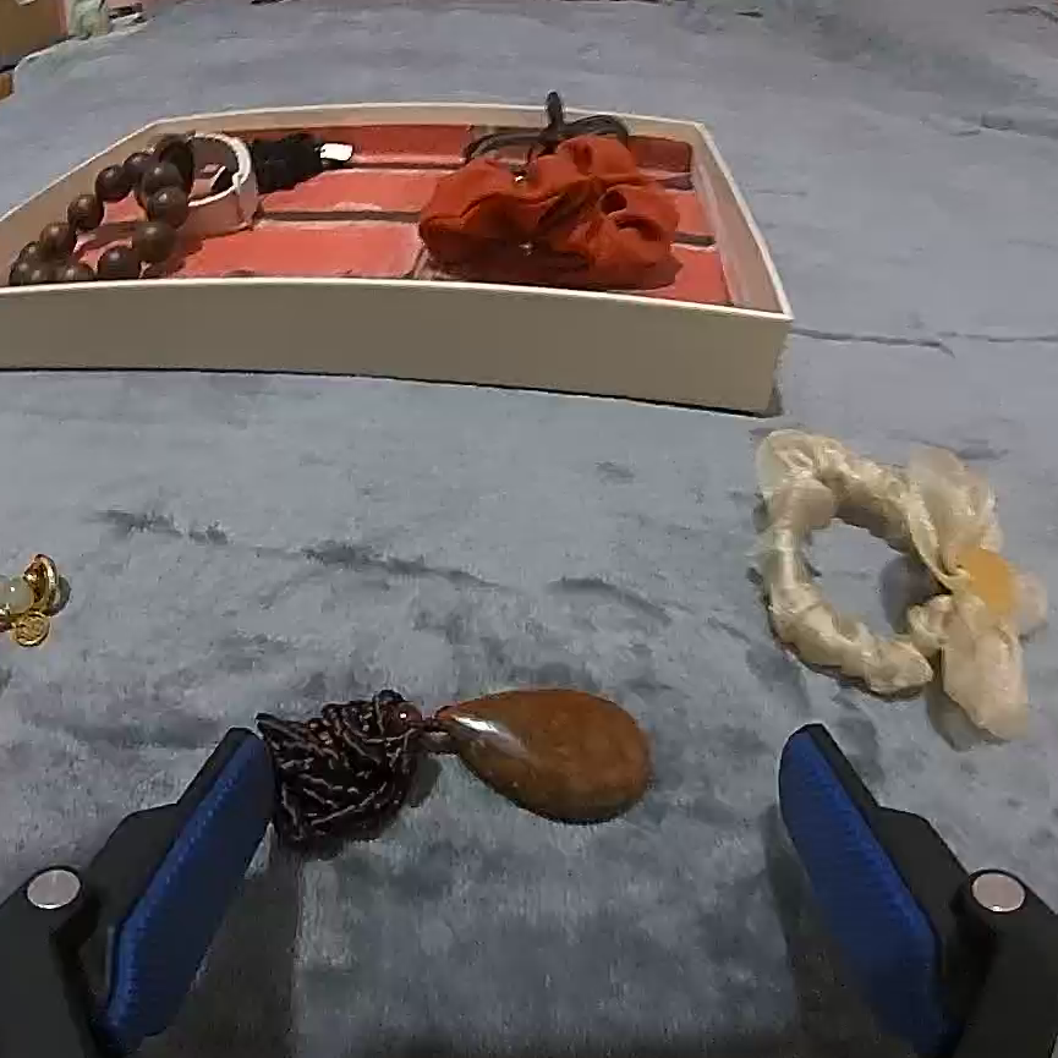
Q: Measured from the rust scrunchie at (555, 221), is the cream scrunchie at (899, 582) up or down in the camera frame?
A. up B. down
A: B
Q: To reach the brown teardrop pendant, does the cream tray at (336, 335) need to go left or right, judging by the image?
A. right B. left
A: A
Q: Could you work out how the cream tray at (336, 335) must move to reach the rust scrunchie at (555, 221), in terms of the camera's left/right, up/down and forward/back?
A. left: 6.8cm, down: 5.2cm, forward: 3.7cm B. right: 6.8cm, down: 5.2cm, forward: 3.7cm C. left: 6.8cm, up: 5.2cm, forward: 3.7cm D. right: 6.8cm, up: 5.2cm, forward: 3.7cm
A: D
Q: Holding the camera still, in which sideways direction must the cream scrunchie at (899, 582) be moved to be centred in the image?
A. right B. left
A: B
Q: To put the rust scrunchie at (555, 221) at the brown teardrop pendant, which way in the frame must it move? Select up or down.
A. up B. down
A: B
